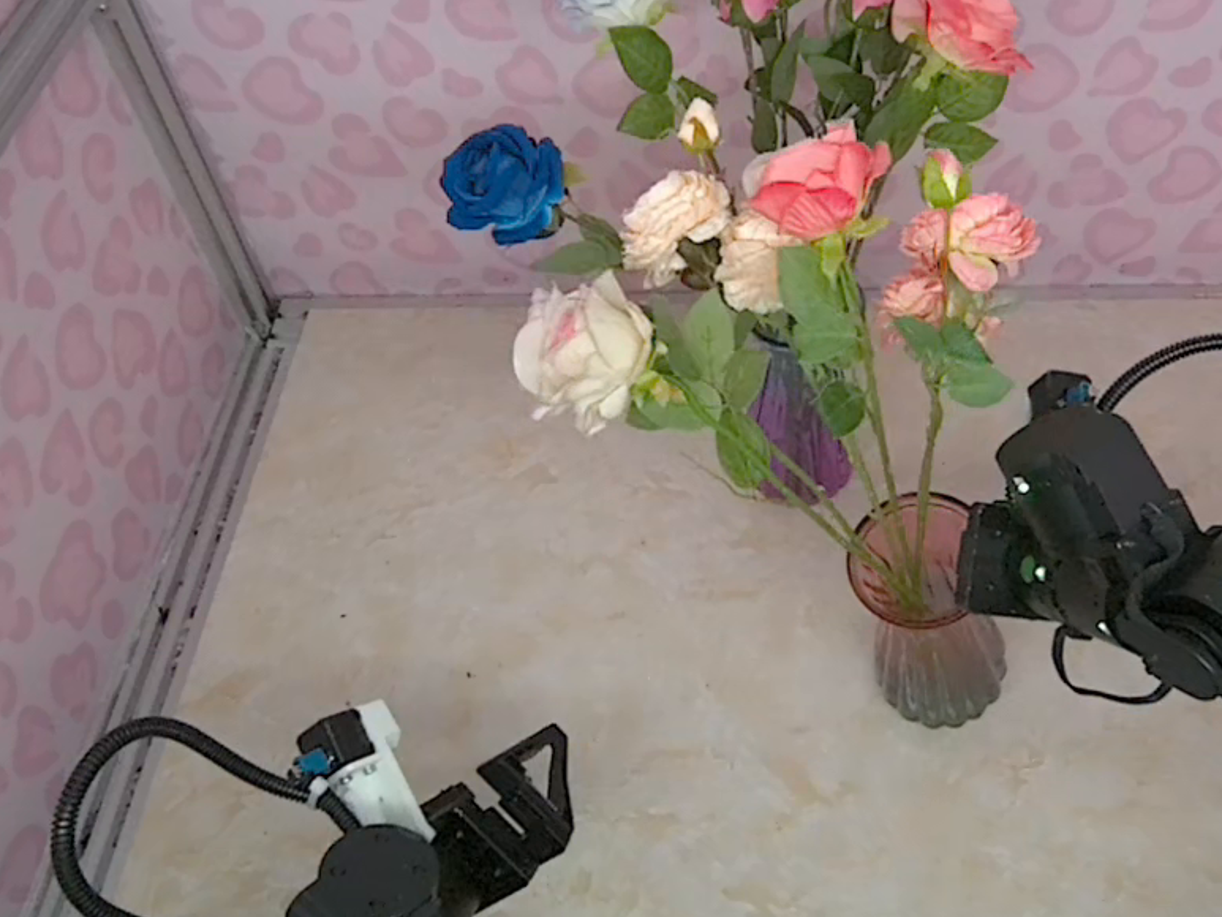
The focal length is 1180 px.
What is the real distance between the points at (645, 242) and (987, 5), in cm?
27.0
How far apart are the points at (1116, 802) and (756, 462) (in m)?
0.423
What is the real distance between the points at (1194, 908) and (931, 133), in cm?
58.2
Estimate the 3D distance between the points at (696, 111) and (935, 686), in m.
0.444
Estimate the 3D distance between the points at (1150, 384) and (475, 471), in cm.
65.0
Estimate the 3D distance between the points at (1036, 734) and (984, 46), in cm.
52.3
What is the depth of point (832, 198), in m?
0.648
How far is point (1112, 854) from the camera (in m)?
0.869
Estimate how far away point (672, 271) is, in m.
0.700
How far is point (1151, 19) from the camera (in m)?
1.029
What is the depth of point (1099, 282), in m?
1.262
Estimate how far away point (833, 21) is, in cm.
88.3
